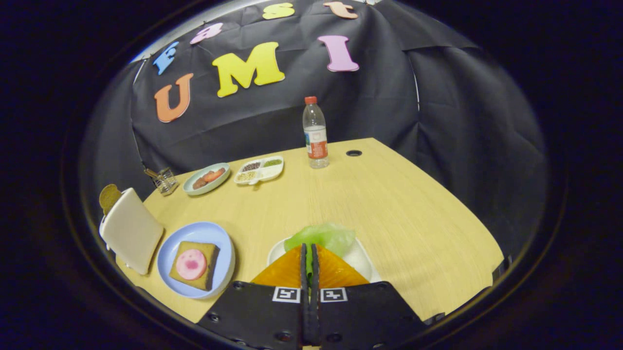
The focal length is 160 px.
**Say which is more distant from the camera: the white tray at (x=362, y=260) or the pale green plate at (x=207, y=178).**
the pale green plate

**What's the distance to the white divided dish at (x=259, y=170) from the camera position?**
approx. 49.0 cm

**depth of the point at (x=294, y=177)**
approx. 44.7 cm

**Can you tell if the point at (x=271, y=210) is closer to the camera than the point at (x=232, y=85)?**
yes

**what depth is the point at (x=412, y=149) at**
approx. 81.1 cm

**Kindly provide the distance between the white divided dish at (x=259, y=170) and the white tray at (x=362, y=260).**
approx. 43.0 cm

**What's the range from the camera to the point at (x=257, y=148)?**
approx. 75.6 cm

